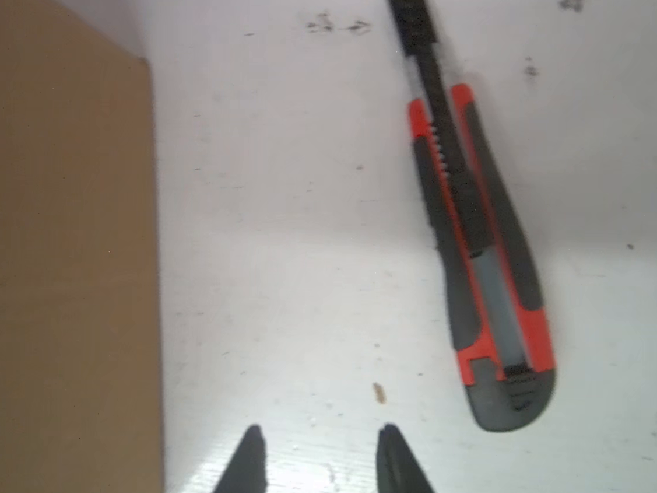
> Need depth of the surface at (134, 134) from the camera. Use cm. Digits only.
19.5
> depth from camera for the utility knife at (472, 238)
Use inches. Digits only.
6.7
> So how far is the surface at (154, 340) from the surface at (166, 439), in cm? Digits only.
5.0
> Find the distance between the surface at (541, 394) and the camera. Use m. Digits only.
0.169
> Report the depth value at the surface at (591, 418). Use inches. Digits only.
7.1
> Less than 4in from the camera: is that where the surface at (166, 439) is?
No.
